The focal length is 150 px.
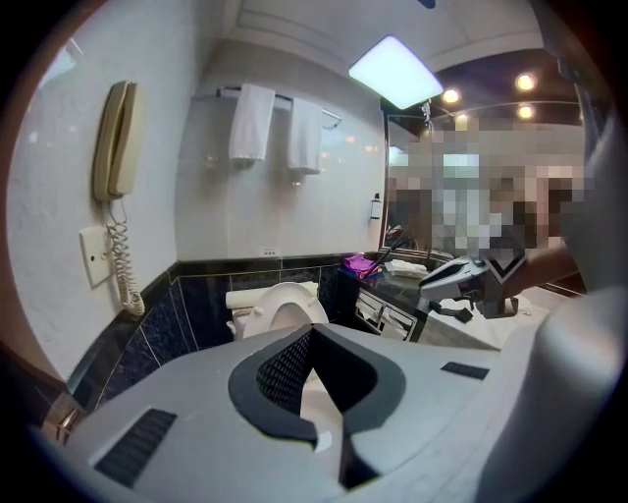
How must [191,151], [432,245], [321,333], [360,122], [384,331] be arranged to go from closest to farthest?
[321,333] < [191,151] < [384,331] < [360,122] < [432,245]

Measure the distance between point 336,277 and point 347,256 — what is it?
145mm

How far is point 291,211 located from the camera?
0.684 m

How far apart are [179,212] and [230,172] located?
264 mm

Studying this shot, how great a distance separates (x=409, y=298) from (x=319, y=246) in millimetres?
498

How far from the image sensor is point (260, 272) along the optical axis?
0.671 m

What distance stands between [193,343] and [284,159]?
991 millimetres

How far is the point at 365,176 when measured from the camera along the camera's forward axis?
0.845 meters

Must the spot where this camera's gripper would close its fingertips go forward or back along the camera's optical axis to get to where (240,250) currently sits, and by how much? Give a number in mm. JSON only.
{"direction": "forward", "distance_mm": 502}

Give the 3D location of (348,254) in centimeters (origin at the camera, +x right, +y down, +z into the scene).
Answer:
(22.9, 3.5, 89.4)

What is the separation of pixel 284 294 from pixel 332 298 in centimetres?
45.9

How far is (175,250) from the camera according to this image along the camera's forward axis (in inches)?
18.79

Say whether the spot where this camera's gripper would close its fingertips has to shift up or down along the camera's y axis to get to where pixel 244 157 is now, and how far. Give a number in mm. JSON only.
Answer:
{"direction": "up", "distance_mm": 384}

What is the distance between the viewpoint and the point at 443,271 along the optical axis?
243 millimetres

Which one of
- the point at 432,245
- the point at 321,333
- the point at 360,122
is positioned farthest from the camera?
the point at 432,245

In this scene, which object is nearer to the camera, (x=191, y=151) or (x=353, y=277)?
(x=191, y=151)

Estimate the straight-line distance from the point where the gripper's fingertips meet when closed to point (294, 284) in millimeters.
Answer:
442

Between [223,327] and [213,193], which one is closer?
[213,193]

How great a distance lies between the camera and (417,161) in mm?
1070

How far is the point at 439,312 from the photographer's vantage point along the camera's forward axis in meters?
0.411

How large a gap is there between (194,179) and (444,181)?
4.987ft

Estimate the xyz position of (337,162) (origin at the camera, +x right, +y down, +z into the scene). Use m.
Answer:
(0.140, -0.475, 0.738)

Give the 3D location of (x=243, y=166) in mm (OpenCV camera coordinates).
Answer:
(-284, -348, 545)

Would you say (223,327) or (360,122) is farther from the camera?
(360,122)

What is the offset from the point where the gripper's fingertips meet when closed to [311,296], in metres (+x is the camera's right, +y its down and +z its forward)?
(-0.008, 0.133, 0.462)

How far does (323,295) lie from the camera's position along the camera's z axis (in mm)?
869

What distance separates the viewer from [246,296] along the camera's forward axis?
1.950ft
